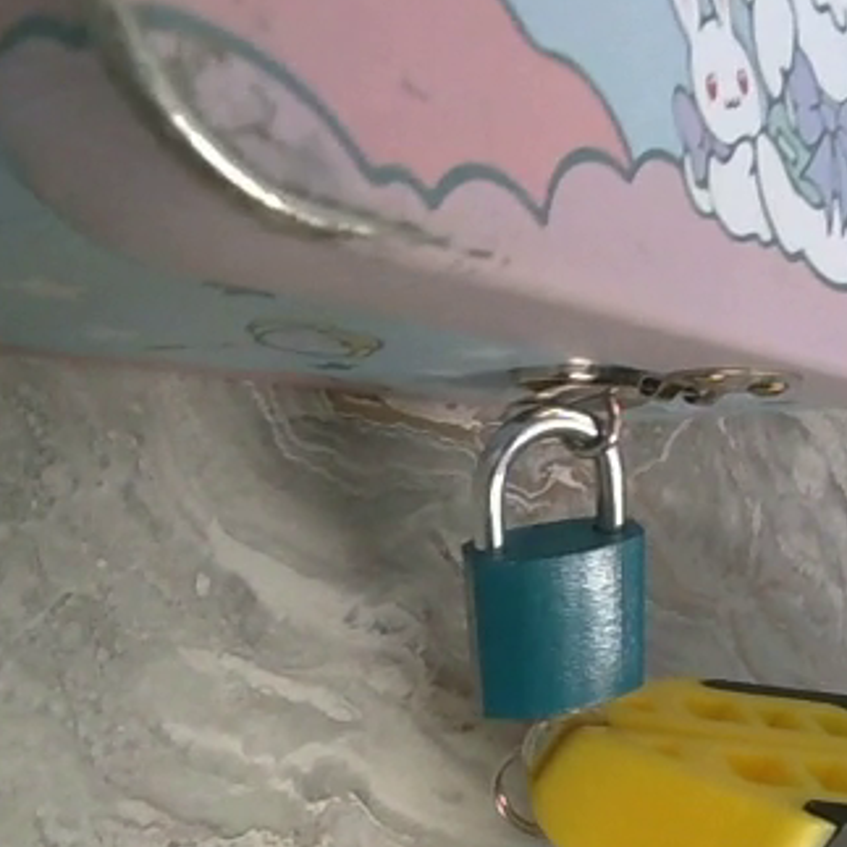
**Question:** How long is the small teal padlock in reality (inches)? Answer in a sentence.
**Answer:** Lengthwise, the small teal padlock comes in at around 1.6 inches.

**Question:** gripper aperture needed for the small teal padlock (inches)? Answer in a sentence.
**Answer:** Side to side, the width of the small teal padlock is about 1.0 inches.

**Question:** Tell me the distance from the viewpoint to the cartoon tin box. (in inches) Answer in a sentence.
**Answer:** The distance from the camera to the cartoon tin box is 2.4 inches.

